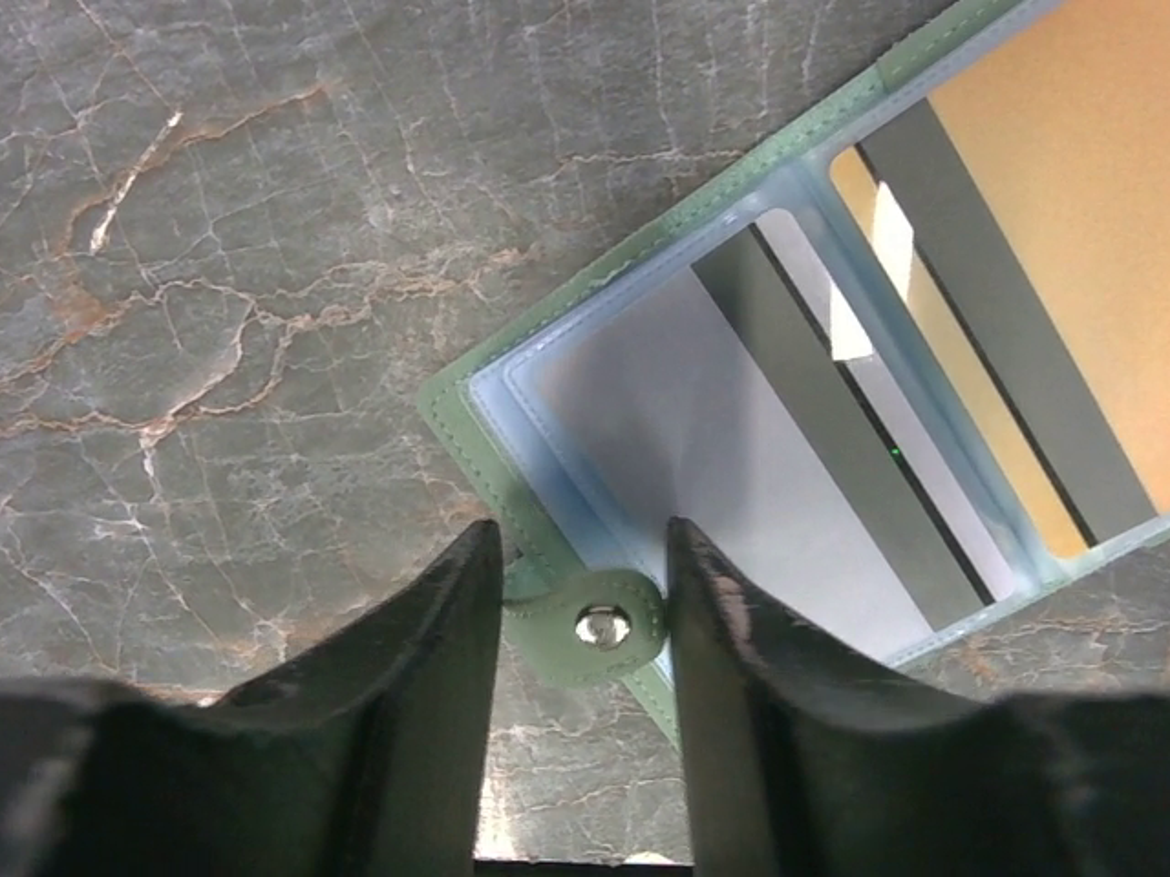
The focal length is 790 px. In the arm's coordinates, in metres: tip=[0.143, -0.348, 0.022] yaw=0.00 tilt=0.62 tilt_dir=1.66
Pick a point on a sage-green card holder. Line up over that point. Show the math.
Sage-green card holder: at (962, 348)
Going straight down, the gripper lands at: (580, 534)
Error right in the image ≈ 0.066 m
Error up in the image ≈ 0.037 m
Image right, in the arm's axes = (cos(yaw), sin(yaw)) = (cos(0.00), sin(0.00)) = (1.000, 0.000)
Image up, in the arm's axes = (-sin(yaw), cos(yaw)) = (0.000, 1.000)
Move = error right * image right + error up * image up = 0.066 * (1.000, 0.000) + 0.037 * (0.000, 1.000) = (0.066, 0.037) m
New position = tip + move = (0.143, -0.348) + (0.066, 0.037) = (0.209, -0.311) m
Distance to move = sqrt(0.066^2 + 0.037^2) = 0.076 m
Lined up already (within 0.02 m)? 0.076 >= 0.02, so no
